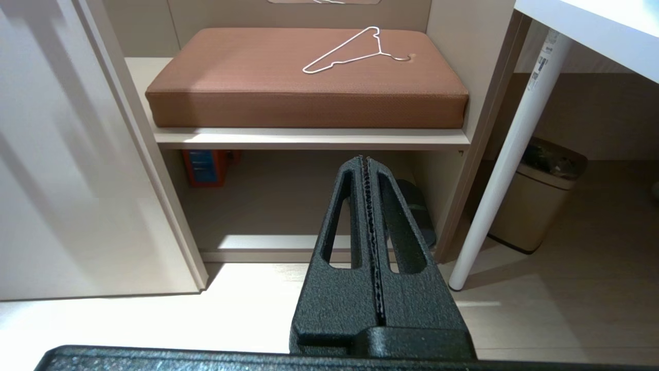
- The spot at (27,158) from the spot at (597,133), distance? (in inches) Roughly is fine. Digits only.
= 69
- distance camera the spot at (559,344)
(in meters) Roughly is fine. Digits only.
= 0.79
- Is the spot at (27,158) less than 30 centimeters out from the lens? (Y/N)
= N.
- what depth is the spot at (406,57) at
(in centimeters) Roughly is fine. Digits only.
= 80
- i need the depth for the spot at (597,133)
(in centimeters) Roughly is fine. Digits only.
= 128
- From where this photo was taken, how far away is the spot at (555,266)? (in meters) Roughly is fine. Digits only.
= 0.95
